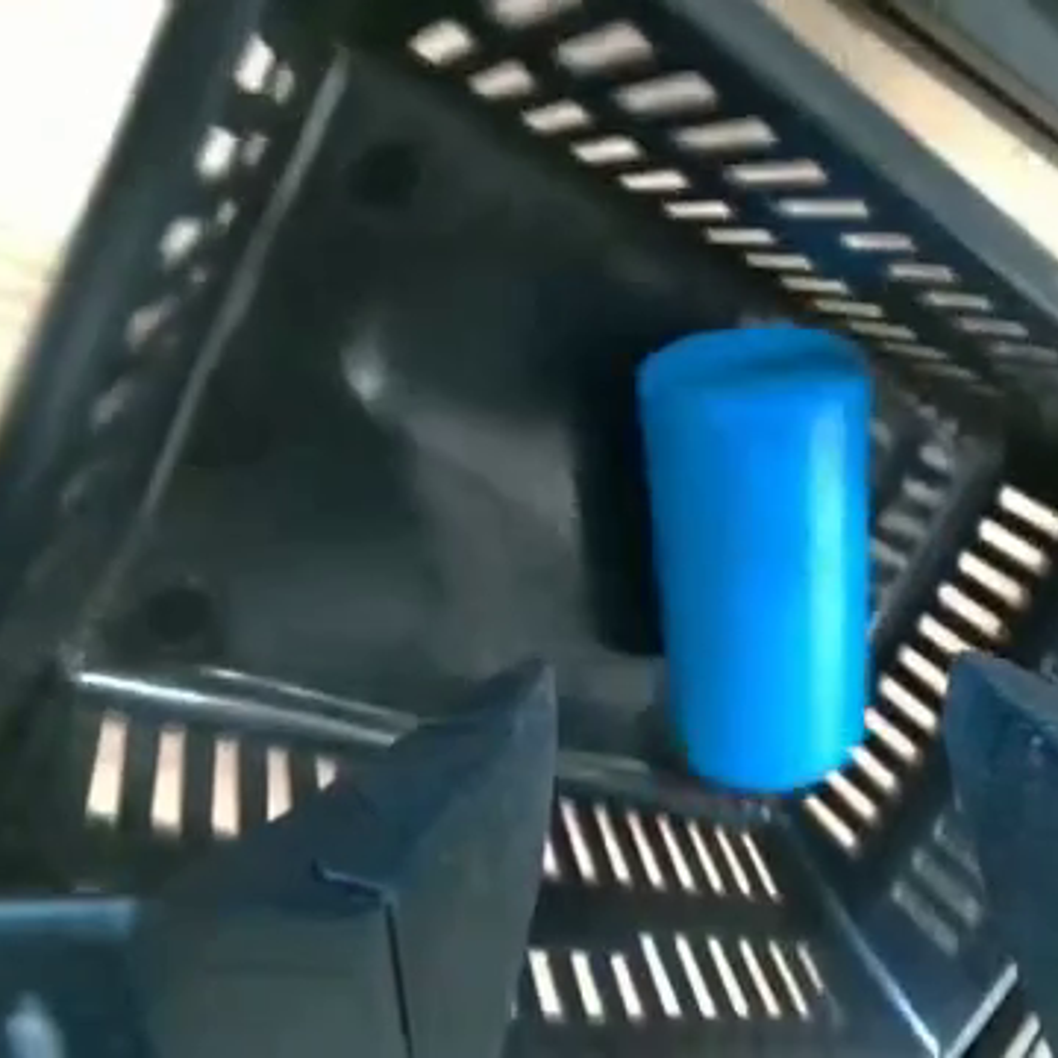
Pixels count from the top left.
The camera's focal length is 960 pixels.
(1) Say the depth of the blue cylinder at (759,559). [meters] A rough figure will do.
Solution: 0.13 m
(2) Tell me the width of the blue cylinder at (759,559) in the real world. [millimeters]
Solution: 33 mm
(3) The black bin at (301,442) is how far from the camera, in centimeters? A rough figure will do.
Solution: 12 cm
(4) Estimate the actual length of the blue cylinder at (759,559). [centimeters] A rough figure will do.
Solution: 7 cm
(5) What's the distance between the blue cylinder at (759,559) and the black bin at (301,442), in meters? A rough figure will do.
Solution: 0.06 m
